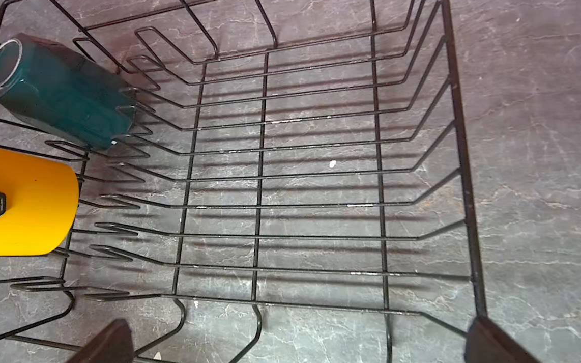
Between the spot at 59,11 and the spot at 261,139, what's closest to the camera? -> the spot at 261,139
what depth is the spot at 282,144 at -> about 13.7 inches
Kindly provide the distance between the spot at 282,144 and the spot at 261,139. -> about 0.9 inches
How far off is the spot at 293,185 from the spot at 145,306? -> about 7.5 inches
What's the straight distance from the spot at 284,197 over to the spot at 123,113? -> about 7.8 inches
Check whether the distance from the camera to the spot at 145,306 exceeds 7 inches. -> yep
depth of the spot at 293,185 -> about 13.2 inches
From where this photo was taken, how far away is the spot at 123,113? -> about 14.6 inches
